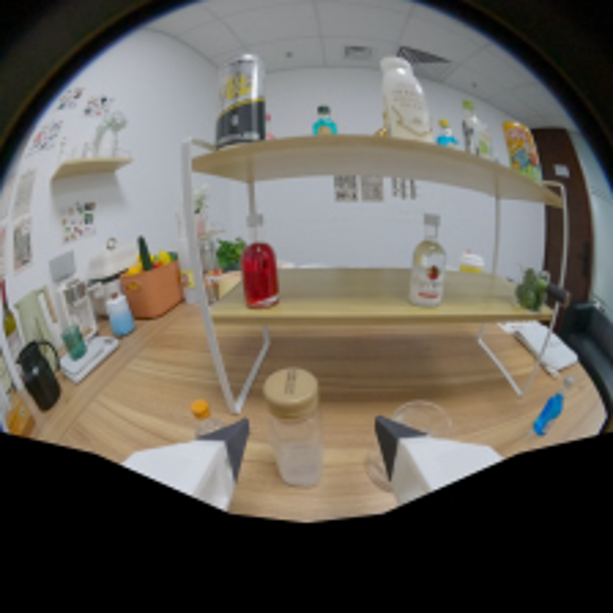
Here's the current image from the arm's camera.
1. If you removed whichever of the white bottle located at column 406, row 119 or the red-liquid bottle located at column 258, row 261 is further right in the image, which would remain?
The red-liquid bottle
2. To push the dark can located at column 242, row 119 toward the white bottle located at column 406, row 119, which side of the dark can located at column 242, row 119 does my hand go on, left or right, from the camera's view?
Left
3. If the arm drove the camera straight at either of the red-liquid bottle located at column 258, row 261 or the tan cap located at column 291, row 392 at the same speed, which would leave less time to stop before impact?
The tan cap
